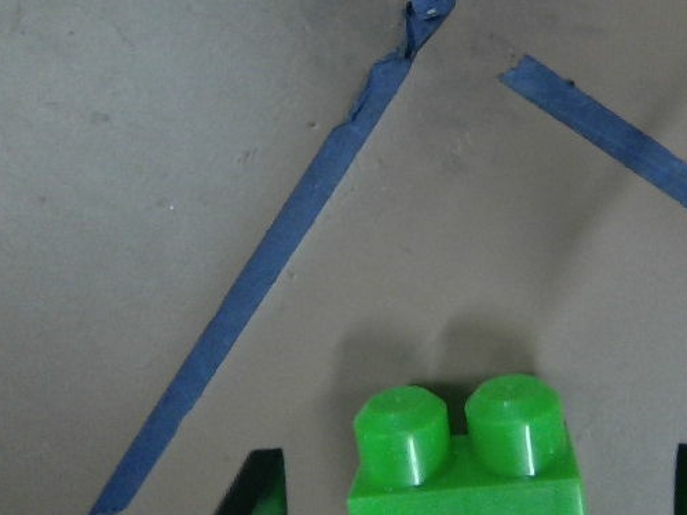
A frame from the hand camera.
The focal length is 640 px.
Report fingertip-to-green block seen at [492, 493] range. In centimetres, please. -> 0.8 cm
